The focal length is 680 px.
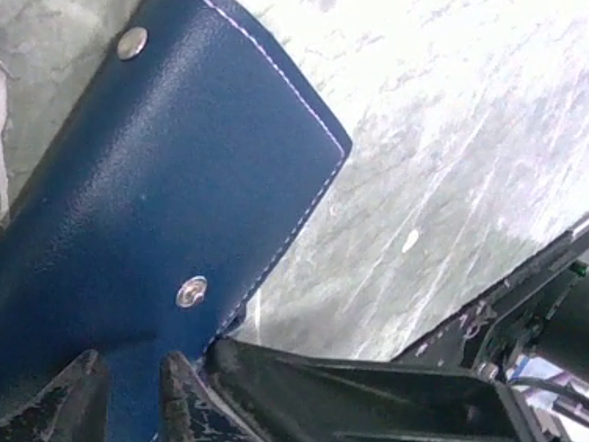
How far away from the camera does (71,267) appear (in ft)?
0.417

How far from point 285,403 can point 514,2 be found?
6.49 inches

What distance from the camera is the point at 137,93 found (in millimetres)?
124

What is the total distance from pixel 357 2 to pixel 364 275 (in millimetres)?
109

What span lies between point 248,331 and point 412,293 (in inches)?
4.51

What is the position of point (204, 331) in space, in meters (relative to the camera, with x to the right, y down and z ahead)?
(-0.022, 0.027, 0.165)

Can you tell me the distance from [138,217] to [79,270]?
0.016m

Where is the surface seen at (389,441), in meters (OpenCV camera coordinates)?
(0.023, 0.055, 0.172)

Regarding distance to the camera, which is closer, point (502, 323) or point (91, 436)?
point (91, 436)

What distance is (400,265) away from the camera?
284 millimetres

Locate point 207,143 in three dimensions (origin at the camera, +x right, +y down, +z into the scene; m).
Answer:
(-0.018, -0.016, 0.139)

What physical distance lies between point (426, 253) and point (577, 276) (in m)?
0.205

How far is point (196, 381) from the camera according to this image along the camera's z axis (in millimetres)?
116

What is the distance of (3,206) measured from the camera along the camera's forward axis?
12.3cm

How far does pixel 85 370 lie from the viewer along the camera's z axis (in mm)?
120

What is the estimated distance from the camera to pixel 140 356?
0.500 ft

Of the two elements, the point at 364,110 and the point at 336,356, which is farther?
the point at 336,356

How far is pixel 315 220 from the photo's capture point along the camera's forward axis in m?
0.217

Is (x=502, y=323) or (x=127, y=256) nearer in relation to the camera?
(x=127, y=256)

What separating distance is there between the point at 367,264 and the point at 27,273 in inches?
6.25

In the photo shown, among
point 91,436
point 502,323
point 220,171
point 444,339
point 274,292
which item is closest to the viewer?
point 91,436

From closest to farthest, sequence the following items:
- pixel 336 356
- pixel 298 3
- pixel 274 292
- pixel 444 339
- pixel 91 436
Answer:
1. pixel 91 436
2. pixel 298 3
3. pixel 274 292
4. pixel 336 356
5. pixel 444 339

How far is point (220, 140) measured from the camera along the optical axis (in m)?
0.141
